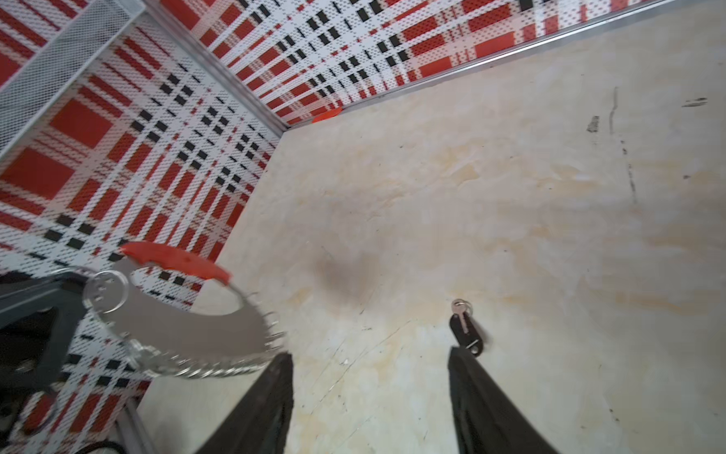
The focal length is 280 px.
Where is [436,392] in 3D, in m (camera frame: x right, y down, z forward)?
(0.073, 0.153, 0.278)

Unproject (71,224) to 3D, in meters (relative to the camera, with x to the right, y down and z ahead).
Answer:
(-0.582, -0.005, 0.567)

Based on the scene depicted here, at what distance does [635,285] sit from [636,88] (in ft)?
0.691

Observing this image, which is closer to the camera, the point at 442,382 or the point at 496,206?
the point at 442,382

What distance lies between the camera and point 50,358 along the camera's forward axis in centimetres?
18.8

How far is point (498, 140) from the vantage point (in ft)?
1.194

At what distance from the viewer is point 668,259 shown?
21.8 centimetres

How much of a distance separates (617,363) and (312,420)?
0.314 meters

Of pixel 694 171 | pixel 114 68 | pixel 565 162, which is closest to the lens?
pixel 694 171

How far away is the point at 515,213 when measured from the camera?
0.308m

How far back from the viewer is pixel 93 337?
60.0 centimetres

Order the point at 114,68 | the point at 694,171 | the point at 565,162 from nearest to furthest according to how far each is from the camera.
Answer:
the point at 694,171, the point at 565,162, the point at 114,68

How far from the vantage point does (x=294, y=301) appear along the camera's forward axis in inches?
18.25

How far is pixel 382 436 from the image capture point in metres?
0.290

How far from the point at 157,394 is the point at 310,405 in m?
0.431

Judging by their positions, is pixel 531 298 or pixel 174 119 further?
pixel 174 119

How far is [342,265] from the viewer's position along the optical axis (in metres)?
0.434

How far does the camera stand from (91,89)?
1.882 ft

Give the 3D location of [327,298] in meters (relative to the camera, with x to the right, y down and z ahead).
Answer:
(-0.052, 0.099, 0.422)

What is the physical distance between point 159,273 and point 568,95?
2.825 feet

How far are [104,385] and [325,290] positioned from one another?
0.574 metres

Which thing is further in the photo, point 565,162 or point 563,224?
point 565,162

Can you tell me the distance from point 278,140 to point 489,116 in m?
0.694
